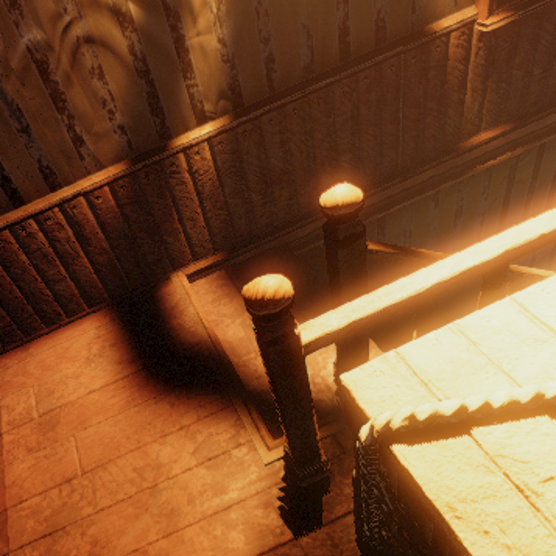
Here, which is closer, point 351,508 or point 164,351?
point 351,508

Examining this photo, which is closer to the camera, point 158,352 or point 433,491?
point 433,491

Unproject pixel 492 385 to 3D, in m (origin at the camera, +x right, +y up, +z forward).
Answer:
(0.55, -0.29, 1.40)

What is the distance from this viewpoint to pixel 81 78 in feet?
7.99

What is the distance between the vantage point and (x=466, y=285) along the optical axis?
4.60 metres

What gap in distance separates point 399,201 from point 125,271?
6.55ft

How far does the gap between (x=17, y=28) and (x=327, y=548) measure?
2609 mm

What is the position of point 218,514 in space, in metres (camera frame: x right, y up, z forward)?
(-0.27, -1.06, 2.10)

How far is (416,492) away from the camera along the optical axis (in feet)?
4.11

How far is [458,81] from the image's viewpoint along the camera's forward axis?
3488 millimetres

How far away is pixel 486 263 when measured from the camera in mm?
1768

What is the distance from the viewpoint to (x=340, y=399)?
255cm

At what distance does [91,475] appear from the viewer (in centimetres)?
231

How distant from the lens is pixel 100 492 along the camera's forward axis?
2237 millimetres

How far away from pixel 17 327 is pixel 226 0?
2213 millimetres

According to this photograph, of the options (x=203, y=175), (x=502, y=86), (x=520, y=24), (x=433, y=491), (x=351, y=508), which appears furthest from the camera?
(x=502, y=86)

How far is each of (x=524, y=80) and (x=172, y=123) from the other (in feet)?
7.80

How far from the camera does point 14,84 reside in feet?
7.55

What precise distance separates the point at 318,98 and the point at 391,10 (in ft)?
1.86

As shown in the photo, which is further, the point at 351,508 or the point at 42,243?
the point at 42,243

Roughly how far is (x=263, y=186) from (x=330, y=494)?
1.90 m

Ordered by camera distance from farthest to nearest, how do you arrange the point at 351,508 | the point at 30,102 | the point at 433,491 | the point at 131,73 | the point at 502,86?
the point at 502,86 > the point at 131,73 > the point at 30,102 > the point at 351,508 > the point at 433,491

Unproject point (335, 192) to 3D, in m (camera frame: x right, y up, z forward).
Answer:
(0.18, 0.29, 1.83)
